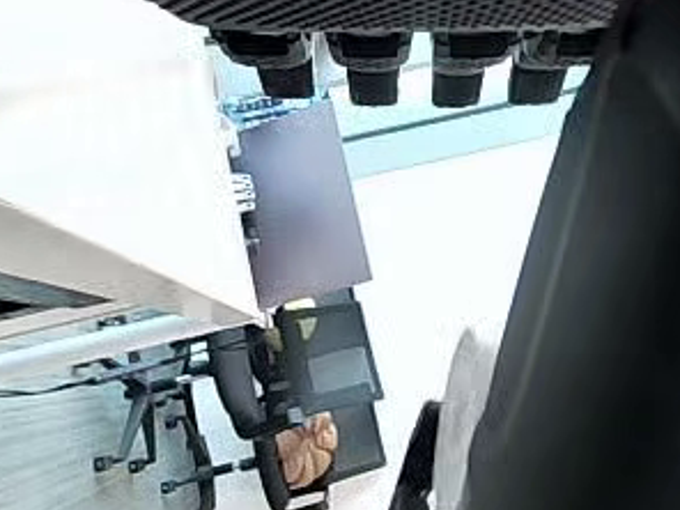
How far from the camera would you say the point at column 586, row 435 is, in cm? It's 5.6 cm away.
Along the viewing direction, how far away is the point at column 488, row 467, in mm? The depth is 69 mm.
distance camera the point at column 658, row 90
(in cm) Roughly 4.9 cm.
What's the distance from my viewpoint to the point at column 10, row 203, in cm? It's about 24.6 cm away.
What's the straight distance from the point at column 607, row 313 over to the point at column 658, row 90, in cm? It comes to 1.8 cm.
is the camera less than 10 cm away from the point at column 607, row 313 yes
